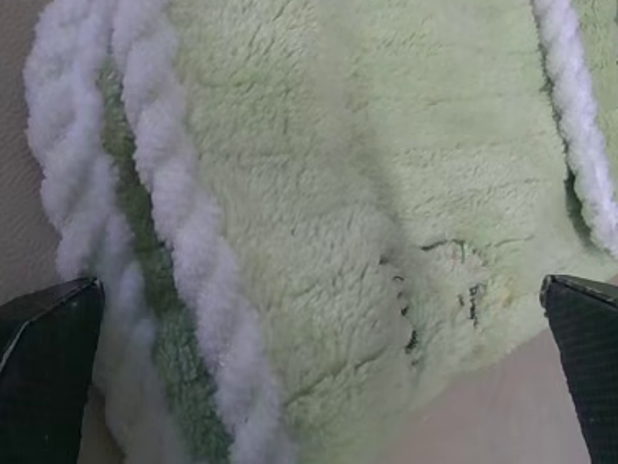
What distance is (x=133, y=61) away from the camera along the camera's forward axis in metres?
0.084

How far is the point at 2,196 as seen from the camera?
92 mm

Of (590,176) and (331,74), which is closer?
(331,74)

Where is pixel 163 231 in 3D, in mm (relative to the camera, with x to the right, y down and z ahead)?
(-19, 0, 85)

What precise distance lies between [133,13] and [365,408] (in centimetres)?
6.5

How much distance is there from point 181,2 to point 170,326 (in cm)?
4.6

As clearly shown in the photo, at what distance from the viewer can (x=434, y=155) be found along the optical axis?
13.2 centimetres

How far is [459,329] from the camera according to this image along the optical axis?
0.122 metres

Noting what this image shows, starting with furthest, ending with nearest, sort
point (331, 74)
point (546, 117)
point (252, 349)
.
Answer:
point (546, 117), point (331, 74), point (252, 349)

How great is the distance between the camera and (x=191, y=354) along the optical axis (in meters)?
0.087

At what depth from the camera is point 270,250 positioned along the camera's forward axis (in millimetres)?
90

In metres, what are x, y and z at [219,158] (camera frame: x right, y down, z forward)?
(-0.013, -0.010, 0.091)

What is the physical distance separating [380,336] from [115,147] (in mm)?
48

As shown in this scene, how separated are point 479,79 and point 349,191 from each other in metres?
0.058

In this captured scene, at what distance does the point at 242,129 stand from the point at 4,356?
0.153 ft

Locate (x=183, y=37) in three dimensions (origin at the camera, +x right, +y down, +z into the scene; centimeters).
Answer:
(-1.8, -2.8, 9.2)

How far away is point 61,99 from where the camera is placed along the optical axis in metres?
0.089

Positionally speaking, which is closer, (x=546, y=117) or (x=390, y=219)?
(x=390, y=219)

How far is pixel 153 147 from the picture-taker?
0.275ft

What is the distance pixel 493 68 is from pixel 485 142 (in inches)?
0.81

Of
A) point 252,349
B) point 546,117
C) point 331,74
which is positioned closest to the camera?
point 252,349

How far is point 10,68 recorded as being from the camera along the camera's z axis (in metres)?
0.094
